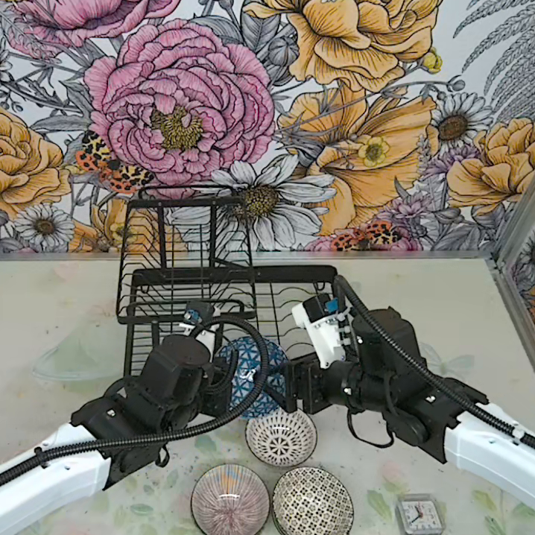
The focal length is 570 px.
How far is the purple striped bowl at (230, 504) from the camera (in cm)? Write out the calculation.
Opposite edges: (194, 486), (265, 522)
True size ≈ 11.6 cm
Size in pixels = √((265 − 194)² + (522 − 486)²) = 80 px
Depth = focal length × true size / size in pixels = 570 × 11.6 / 80 = 82.7 cm
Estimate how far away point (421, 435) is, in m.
0.60
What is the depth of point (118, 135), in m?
1.05
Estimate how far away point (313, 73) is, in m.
0.97
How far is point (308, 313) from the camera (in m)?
0.74
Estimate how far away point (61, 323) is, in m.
1.13
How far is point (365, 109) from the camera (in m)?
1.02
